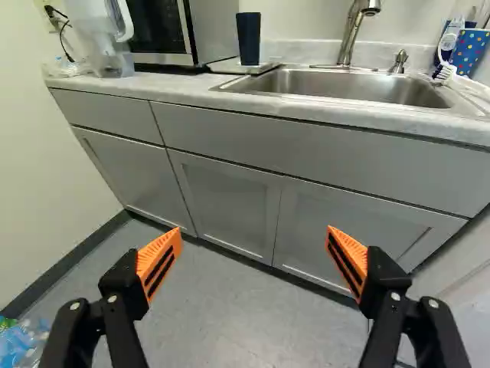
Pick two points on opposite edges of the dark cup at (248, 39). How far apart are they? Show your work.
Real size ≈ 7.6 cm
Edges: (238, 39), (259, 39)
Size in the image = 259 - 238 = 21 px
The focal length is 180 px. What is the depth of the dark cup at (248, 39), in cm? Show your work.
Depth = focal length * real size / size in the image = 180 * 7.6 / 21 = 65.1 cm
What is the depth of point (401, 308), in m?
0.10
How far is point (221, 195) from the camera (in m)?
0.72
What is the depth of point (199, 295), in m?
0.90
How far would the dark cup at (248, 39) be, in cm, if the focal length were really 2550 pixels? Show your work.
Depth = focal length * real size / size in the image = 2550 * 7.6 / 21 = 922.9 cm
